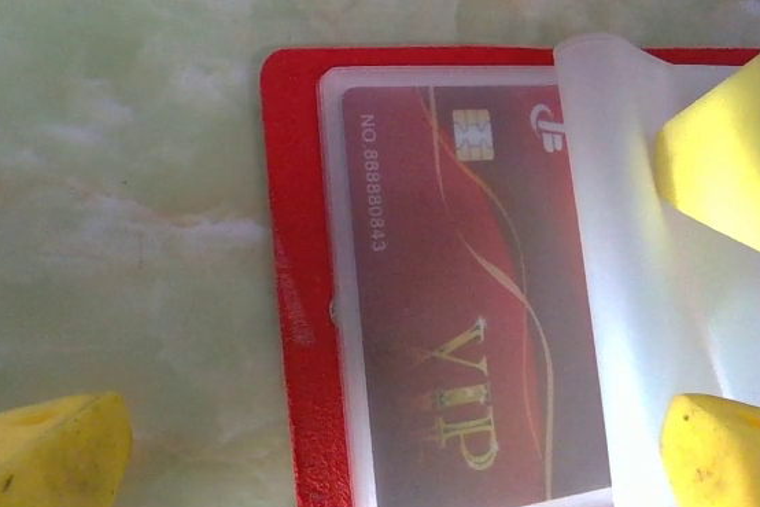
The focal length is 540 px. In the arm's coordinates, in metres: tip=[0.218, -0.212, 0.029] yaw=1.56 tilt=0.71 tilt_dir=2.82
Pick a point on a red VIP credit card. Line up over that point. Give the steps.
Red VIP credit card: at (464, 302)
Spot straight below the gripper: (378, 378)
Offset right in the picture ≈ 0.017 m
Offset up in the picture ≈ 0.015 m
Picture right, in the arm's axes = (cos(yaw), sin(yaw)) = (cos(1.56), sin(1.56)) = (0.011, 1.000)
Picture up, in the arm's axes = (-sin(yaw), cos(yaw)) = (-1.000, 0.011)
Move = offset right · picture right + offset up · picture up = 0.017 · (0.011, 1.000) + 0.015 · (-1.000, 0.011) = (-0.015, 0.017) m
Goal = tip + move = (0.218, -0.212) + (-0.015, 0.017) = (0.203, -0.195) m
Distance to move = √((-0.015)² + 0.017²) = 0.023 m
Lined up already (within 0.02 m)? 0.023 ≥ 0.02, so no
